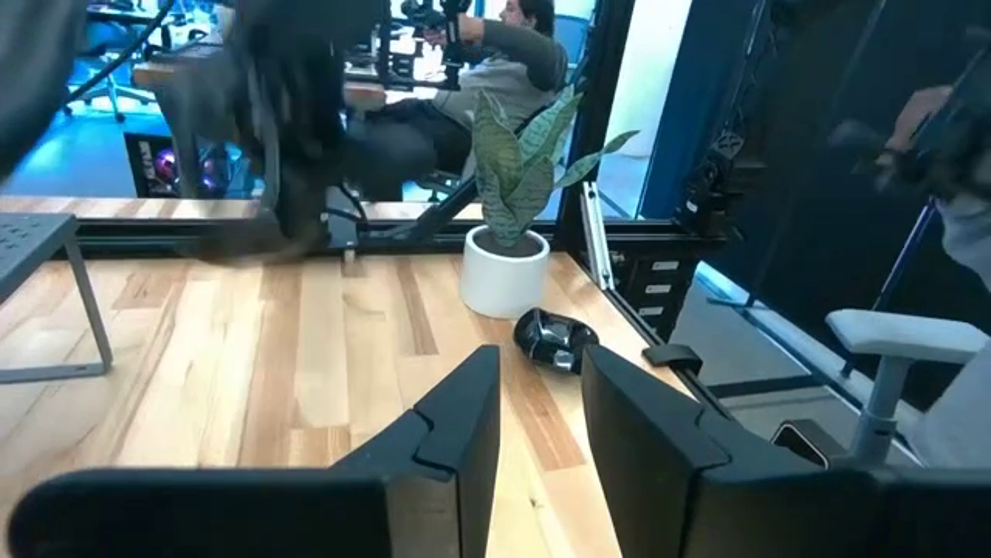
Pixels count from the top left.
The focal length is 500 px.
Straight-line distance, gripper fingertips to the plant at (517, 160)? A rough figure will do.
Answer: 41 cm
